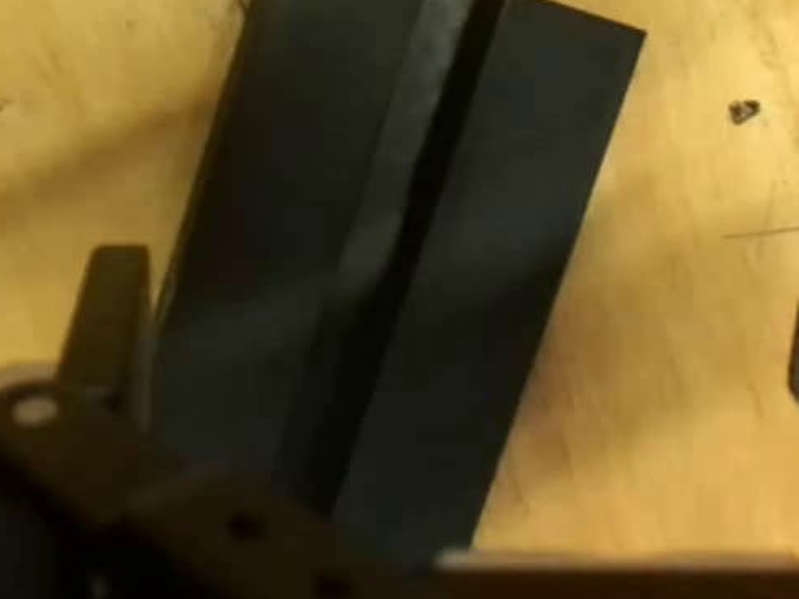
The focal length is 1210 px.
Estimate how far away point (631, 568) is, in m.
0.095
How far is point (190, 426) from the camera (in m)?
0.200
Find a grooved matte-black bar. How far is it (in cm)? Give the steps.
Position in the image: (423, 91)
Endpoints: (195, 189), (550, 305)
Apparent span = sqrt((550 - 195)^2 + (305 - 189)^2) = 373 px
Actual span ≈ 6.4 cm
Distance from the camera = focal length * actual span / apparent span = 1210 * 6.4 / 373 = 20.8 cm
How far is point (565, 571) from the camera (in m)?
0.095
